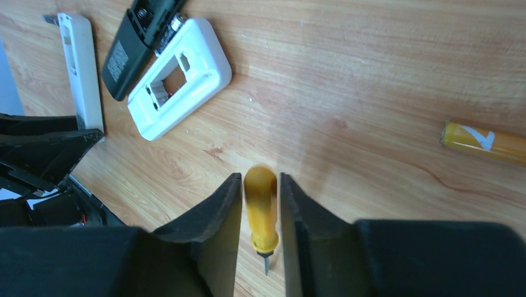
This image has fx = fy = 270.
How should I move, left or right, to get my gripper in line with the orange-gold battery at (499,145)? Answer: right
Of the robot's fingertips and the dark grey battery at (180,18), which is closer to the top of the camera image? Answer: the dark grey battery at (180,18)
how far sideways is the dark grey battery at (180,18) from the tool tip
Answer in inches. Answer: left by 2.0 inches
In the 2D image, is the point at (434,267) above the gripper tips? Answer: no
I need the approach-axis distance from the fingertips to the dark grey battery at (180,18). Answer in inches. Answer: 4.3 inches
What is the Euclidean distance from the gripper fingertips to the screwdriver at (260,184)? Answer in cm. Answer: 1.2 centimetres
